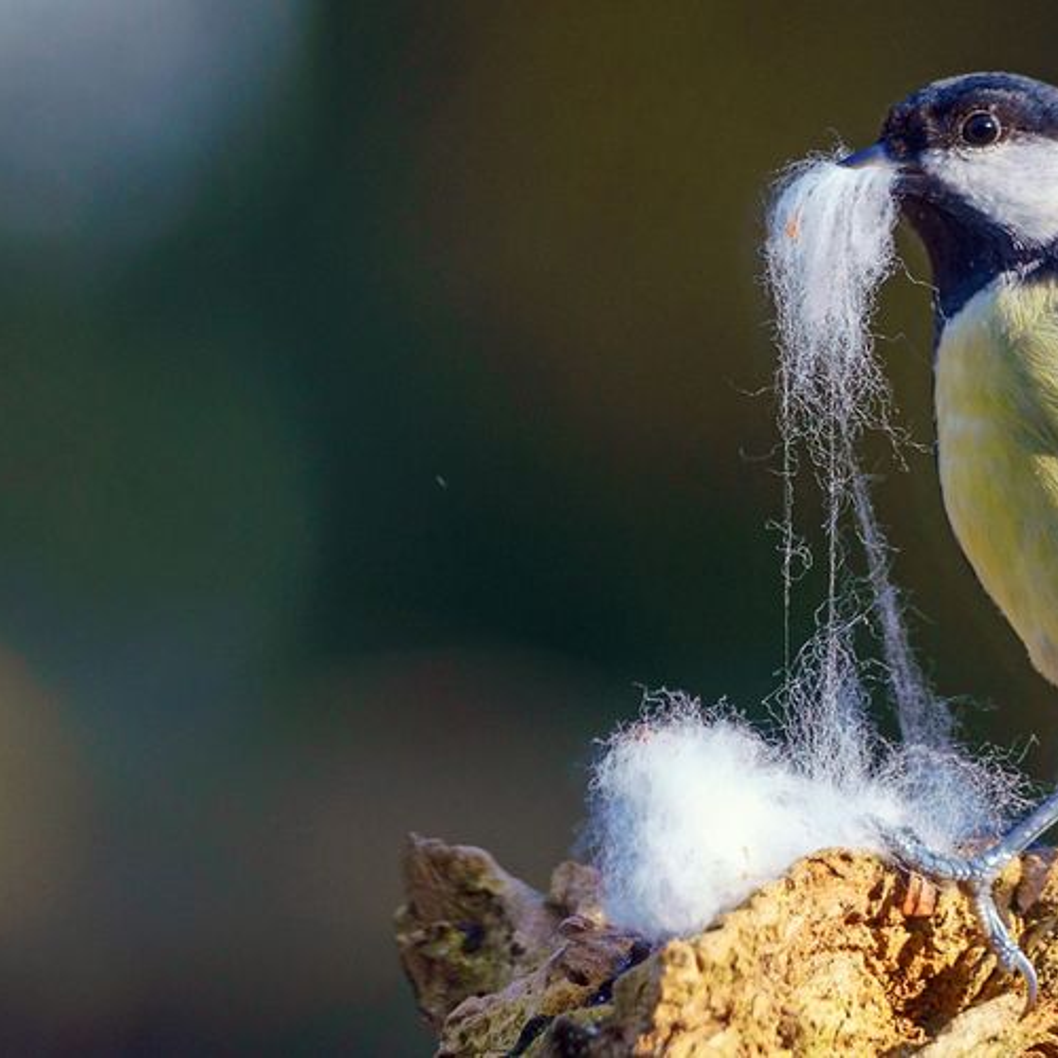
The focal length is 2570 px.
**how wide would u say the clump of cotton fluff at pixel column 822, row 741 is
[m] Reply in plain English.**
Measured across, the clump of cotton fluff at pixel column 822, row 741 comes to 0.042 metres.

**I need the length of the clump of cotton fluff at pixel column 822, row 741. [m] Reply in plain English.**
Judging from the image, the clump of cotton fluff at pixel column 822, row 741 is about 0.086 metres long.

